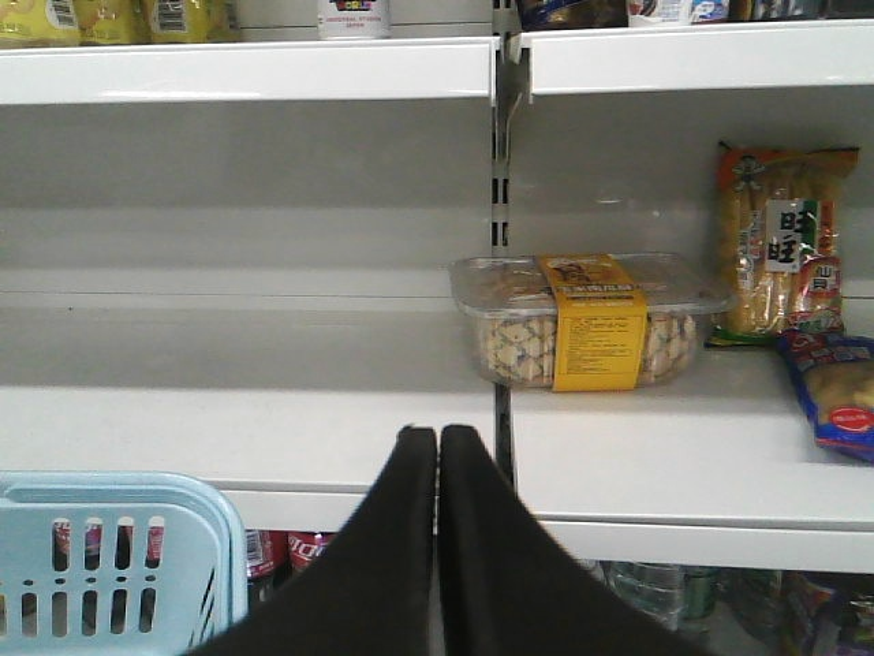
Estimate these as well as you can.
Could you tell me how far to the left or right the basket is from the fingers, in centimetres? 17.8 cm to the left
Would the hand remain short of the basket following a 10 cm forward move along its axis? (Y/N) Y
